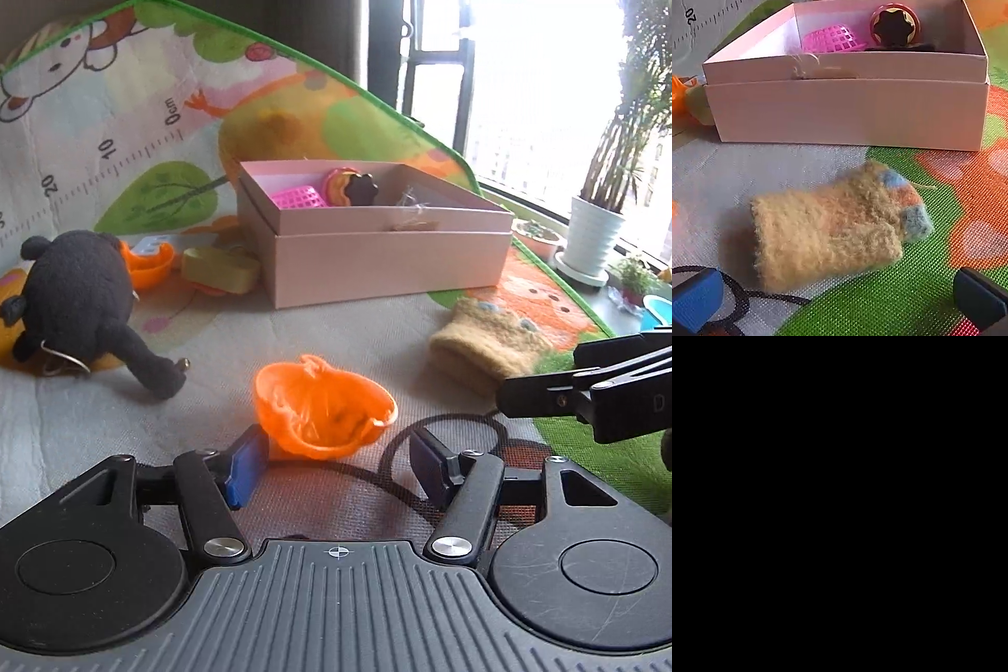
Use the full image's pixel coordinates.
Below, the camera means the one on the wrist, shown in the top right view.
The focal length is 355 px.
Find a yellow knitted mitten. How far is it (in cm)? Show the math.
Position in the image: (827, 234)
Endpoints: (755, 252), (922, 200)
Size in pixels = sqrt((922 - 755)**2 + (252 - 200)**2) = 175 px
Physical size ~ 8.5 cm
Depth = focal length * physical size / size in pixels = 355 * 8.5 / 175 = 17.2 cm
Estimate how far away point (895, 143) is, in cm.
22.8
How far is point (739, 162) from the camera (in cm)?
24.9
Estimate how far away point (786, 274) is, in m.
0.151
